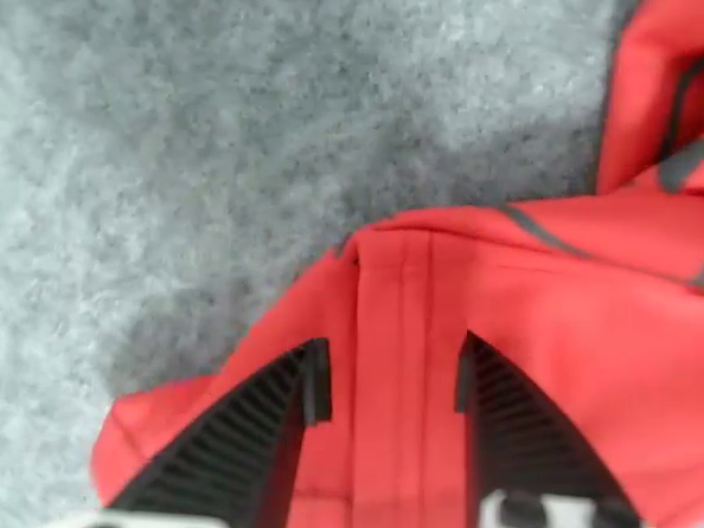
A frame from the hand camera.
how far apart the red shirt near [551, 334] and the spot at pixel [196, 211]
Report lengths in centimeters. Digits only.
9.4
distance camera the red shirt near [551, 334]
Report lengths in centimeters. Digits only.
12.7
How far is the spot at pixel [190, 291] away from the spot at pixel [416, 454] in centimeters? Digits only.
7.4
What depth does the camera see the spot at pixel [285, 342] at in centimeters? Digits only.
13.3
Quick one: depth of the spot at pixel [190, 291] in centimeters? Digits only.
14.8
